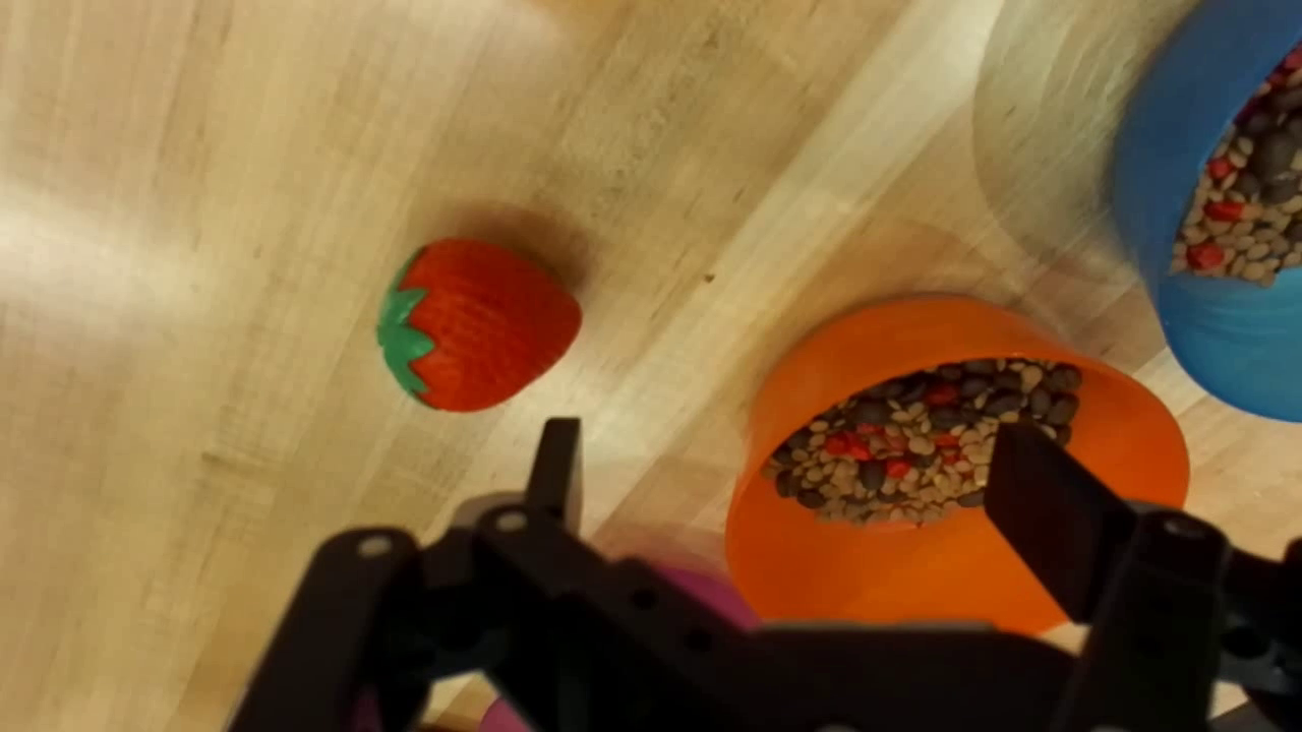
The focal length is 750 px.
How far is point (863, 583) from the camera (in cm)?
25.7
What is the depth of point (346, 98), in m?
0.185
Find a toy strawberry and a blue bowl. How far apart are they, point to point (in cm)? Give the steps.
Toy strawberry: pixel (488, 325), depth ≈ 17.8 cm
Blue bowl: pixel (1231, 340), depth ≈ 19.3 cm
Gap across the image ≈ 18.9 cm
Depth gap = 19.3 - 17.8 = 1.5 cm
Distance = sqrt(gap across the image^2 + depth gap^2) = sqrt(18.9^2 + 1.5^2) = 19.0 cm
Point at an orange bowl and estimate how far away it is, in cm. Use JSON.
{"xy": [865, 569], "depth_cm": 26.0}
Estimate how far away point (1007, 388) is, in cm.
22.4
